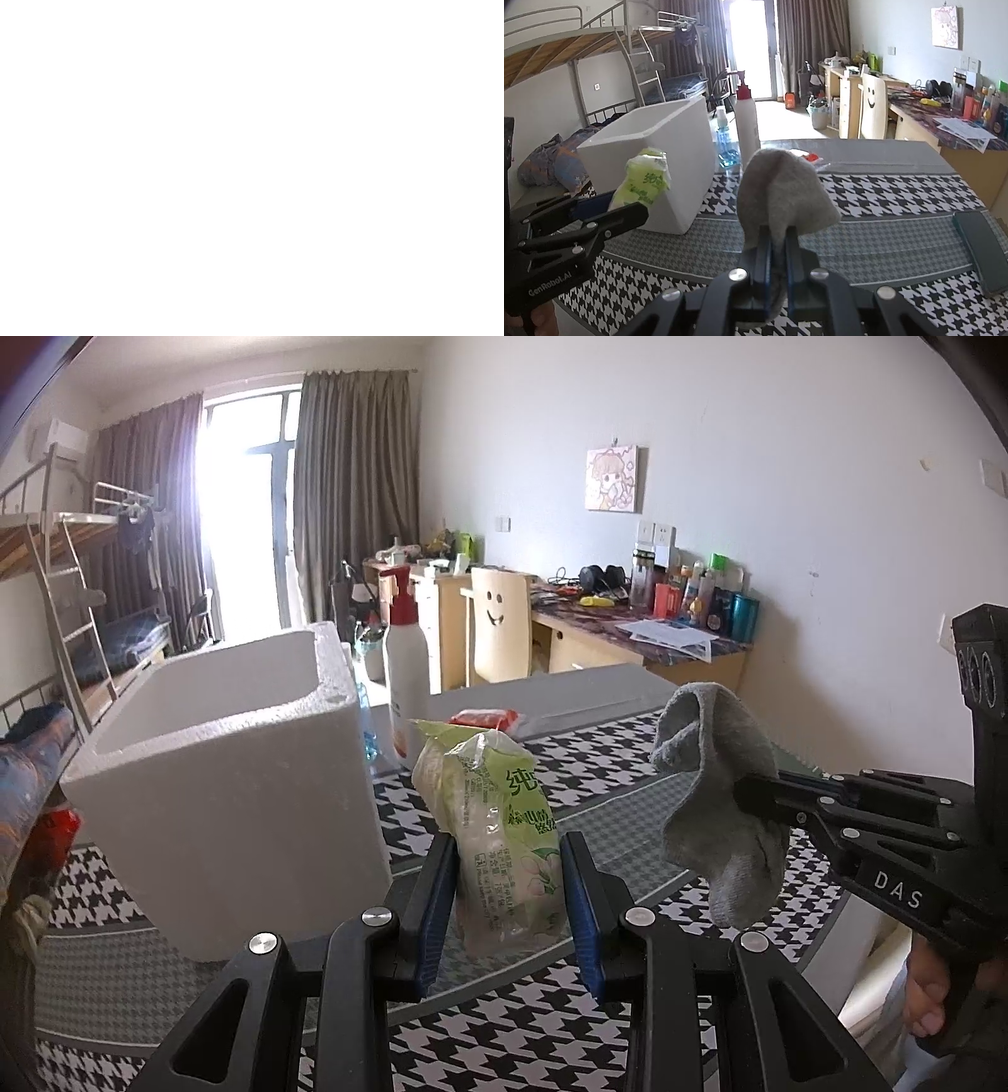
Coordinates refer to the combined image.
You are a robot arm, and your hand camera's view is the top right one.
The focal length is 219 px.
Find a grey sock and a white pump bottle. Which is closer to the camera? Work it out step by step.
Grey sock: pixel (784, 193), depth ≈ 11.9 cm
White pump bottle: pixel (747, 126), depth ≈ 36.9 cm
Compare the depths: 11.9 < 36.9
Answer: grey sock
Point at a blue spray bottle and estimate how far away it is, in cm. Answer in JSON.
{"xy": [724, 144], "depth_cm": 43.2}
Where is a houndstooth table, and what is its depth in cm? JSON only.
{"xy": [883, 197], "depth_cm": 34.2}
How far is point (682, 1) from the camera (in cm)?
266.2
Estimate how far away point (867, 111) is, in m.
1.169
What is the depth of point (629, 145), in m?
0.214
